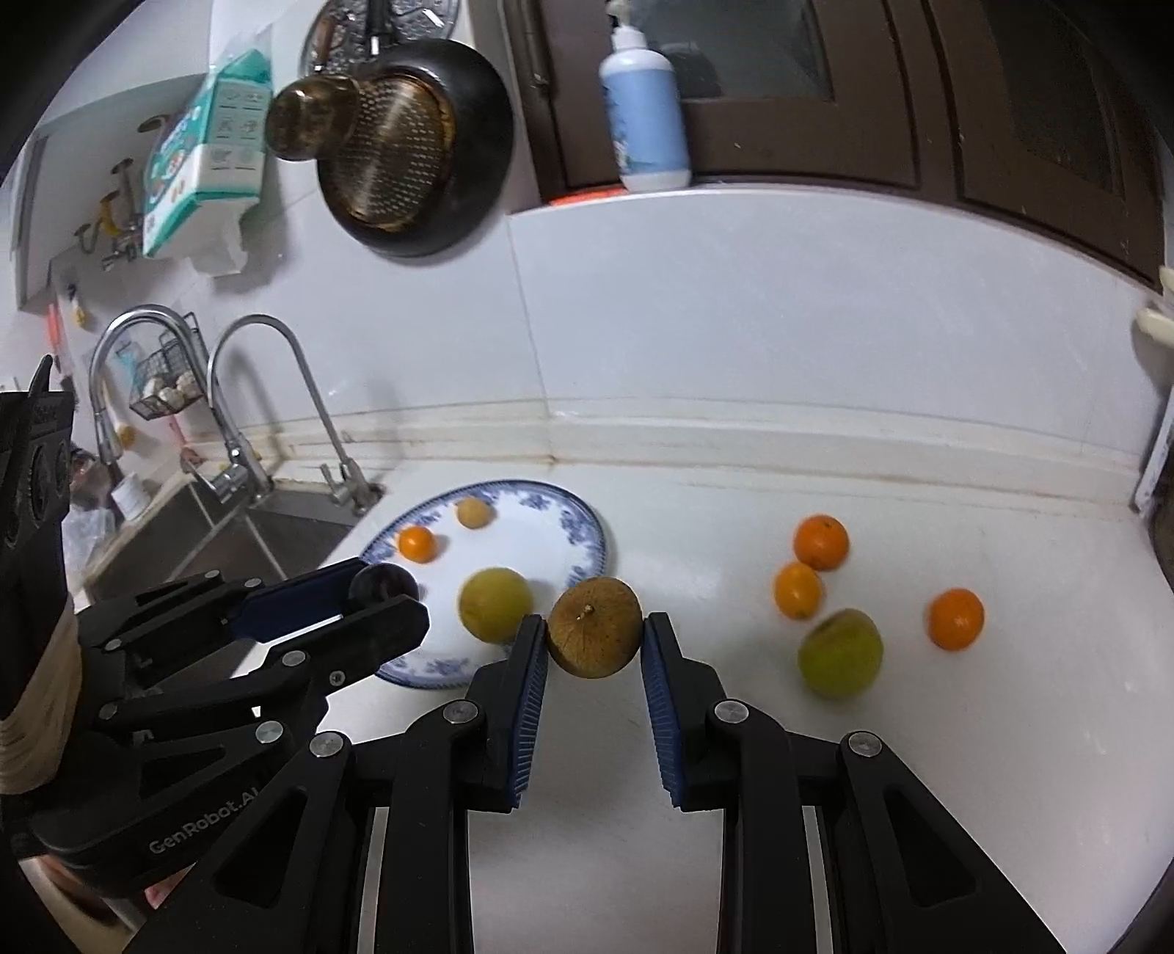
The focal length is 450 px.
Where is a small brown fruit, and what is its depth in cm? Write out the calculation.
Pixel: (596, 621)
Endpoints: (595, 577), (595, 677)
Apparent size = 677 − 577 = 100 px
Physical size ≈ 2.6 cm
Distance from the camera = focal length × physical size / apparent size = 450 × 2.6 / 100 = 11.7 cm
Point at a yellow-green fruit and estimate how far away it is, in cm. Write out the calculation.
Pixel: (495, 597)
Endpoints: (474, 635), (514, 571)
Apparent size = √((514 − 474)² + (635 − 571)²) = 75 px
Physical size ≈ 4.8 cm
Distance from the camera = focal length × physical size / apparent size = 450 × 4.8 / 75 = 28.8 cm
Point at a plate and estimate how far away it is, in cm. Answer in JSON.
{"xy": [544, 531], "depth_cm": 36.7}
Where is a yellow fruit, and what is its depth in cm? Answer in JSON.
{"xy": [475, 511], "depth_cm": 38.0}
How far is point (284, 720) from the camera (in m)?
0.078
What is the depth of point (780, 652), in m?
0.248
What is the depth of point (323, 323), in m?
0.453
